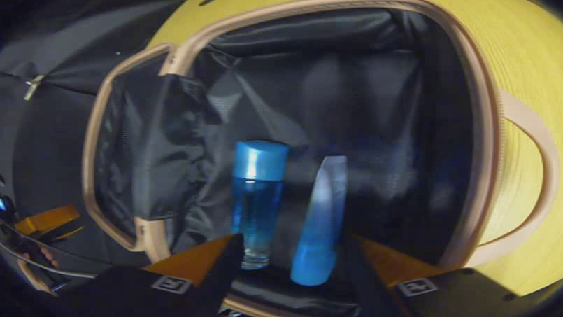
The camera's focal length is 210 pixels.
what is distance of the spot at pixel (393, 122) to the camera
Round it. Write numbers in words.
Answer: Six inches.
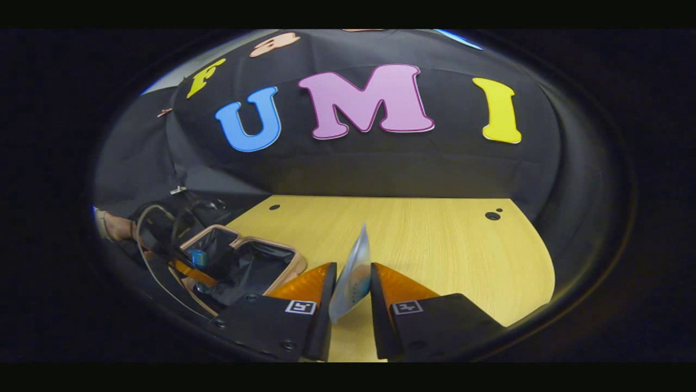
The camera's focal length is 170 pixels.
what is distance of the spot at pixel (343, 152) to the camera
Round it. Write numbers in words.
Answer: Twenty-one inches.
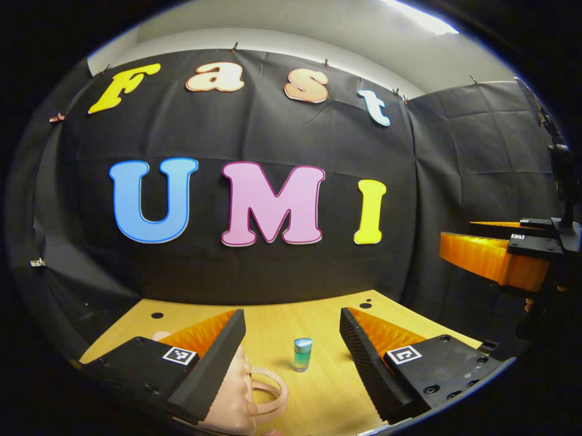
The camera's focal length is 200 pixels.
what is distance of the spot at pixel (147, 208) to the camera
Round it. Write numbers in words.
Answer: Twenty-one inches.
